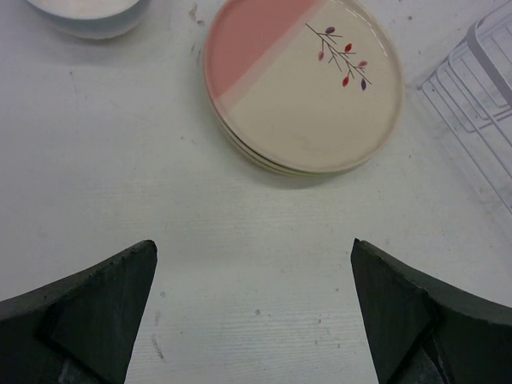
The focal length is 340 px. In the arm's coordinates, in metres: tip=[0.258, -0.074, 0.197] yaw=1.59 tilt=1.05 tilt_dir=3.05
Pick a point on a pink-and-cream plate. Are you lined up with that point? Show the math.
Pink-and-cream plate: at (304, 81)
Where the gripper would land if it went straight down: (222, 270)
Error right in the picture ≈ 0.072 m
Error up in the picture ≈ 0.185 m
Picture right, in the arm's axes = (cos(yaw), sin(yaw)) = (cos(1.59), sin(1.59)) = (-0.019, 1.000)
Picture up, in the arm's axes = (-sin(yaw), cos(yaw)) = (-1.000, -0.019)
Move = error right × picture right + error up × picture up = 0.072 × (-0.019, 1.000) + 0.185 × (-1.000, -0.019) = (-0.186, 0.068) m
Goal = tip + move = (0.258, -0.074) + (-0.186, 0.068) = (0.072, -0.006) m
Distance to move = √((-0.186)² + 0.068²) = 0.198 m
Lined up (within 0.02 m)? 0.198 ≥ 0.02, so no
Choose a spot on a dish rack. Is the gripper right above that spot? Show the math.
Dish rack: at (481, 90)
Where the gripper would land if it went straight down: (222, 270)
Error right in the picture ≈ 0.321 m
Error up in the picture ≈ 0.228 m
Picture right, in the arm's axes = (cos(yaw), sin(yaw)) = (cos(1.59), sin(1.59)) = (-0.019, 1.000)
Picture up, in the arm's axes = (-sin(yaw), cos(yaw)) = (-1.000, -0.019)
Move = error right × picture right + error up × picture up = 0.321 × (-0.019, 1.000) + 0.228 × (-1.000, -0.019) = (-0.234, 0.317) m
Goal = tip + move = (0.258, -0.074) + (-0.234, 0.317) = (0.024, 0.243) m
Distance to move = √((-0.234)² + 0.317²) = 0.394 m
Lined up (within 0.02 m)? 0.394 ≥ 0.02, so no
